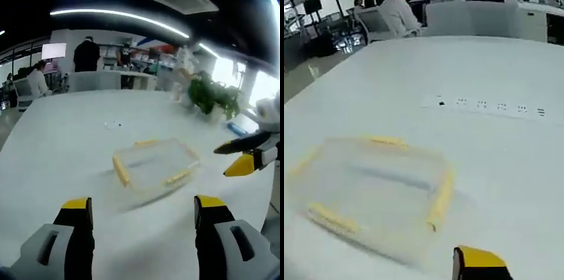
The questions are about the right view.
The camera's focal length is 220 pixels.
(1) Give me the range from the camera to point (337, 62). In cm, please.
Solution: 343.1 cm
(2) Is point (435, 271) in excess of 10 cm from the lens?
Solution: yes
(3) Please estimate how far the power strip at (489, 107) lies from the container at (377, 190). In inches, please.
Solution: 10.5 in
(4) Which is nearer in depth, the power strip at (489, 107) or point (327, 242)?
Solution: point (327, 242)
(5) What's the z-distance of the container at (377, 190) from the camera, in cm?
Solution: 28.6 cm
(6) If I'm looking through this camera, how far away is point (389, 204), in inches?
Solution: 10.5 in
